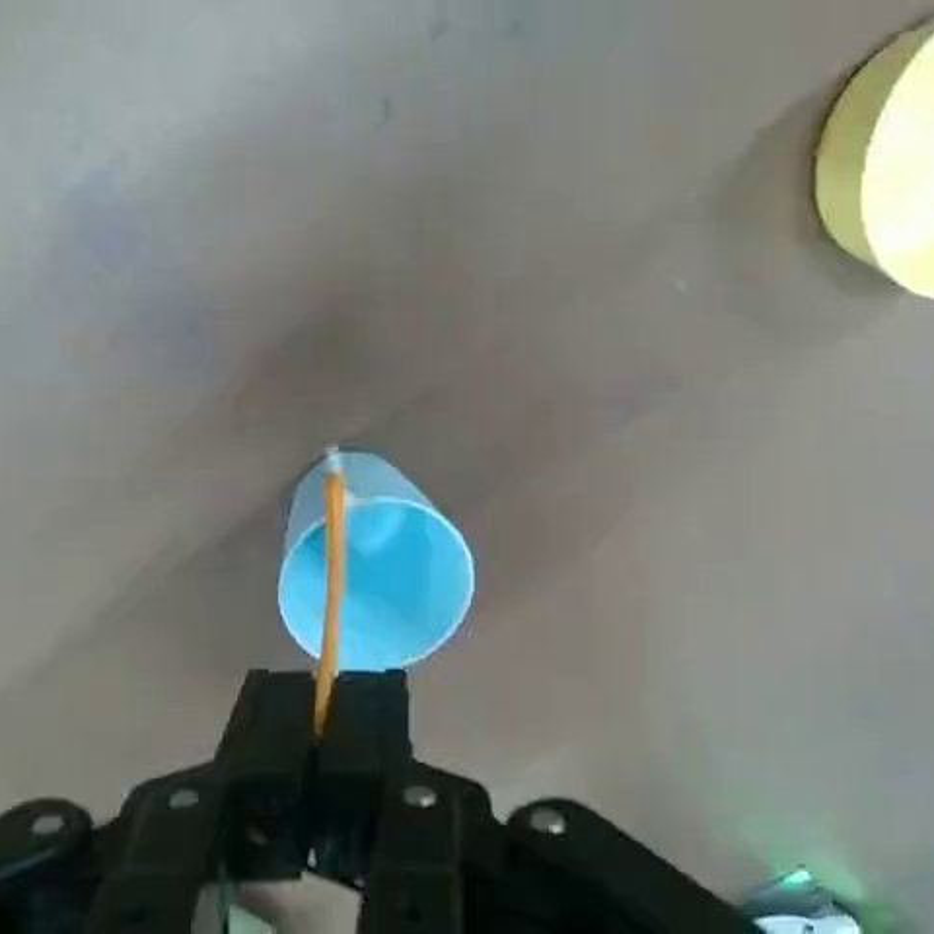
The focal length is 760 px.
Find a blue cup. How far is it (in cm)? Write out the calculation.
Pixel: (374, 565)
Edge pixels: (291, 500), (439, 647)
Apparent size = √((439 - 291)² + (647 - 500)²) = 209 px
True size ≈ 9.0 cm
Depth = focal length · true size / apparent size = 760 · 9.0 / 209 = 32.7 cm
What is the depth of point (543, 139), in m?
0.313
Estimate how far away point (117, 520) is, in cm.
34.8
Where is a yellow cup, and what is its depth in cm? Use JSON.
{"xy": [915, 164], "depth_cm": 34.1}
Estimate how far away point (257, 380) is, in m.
0.333
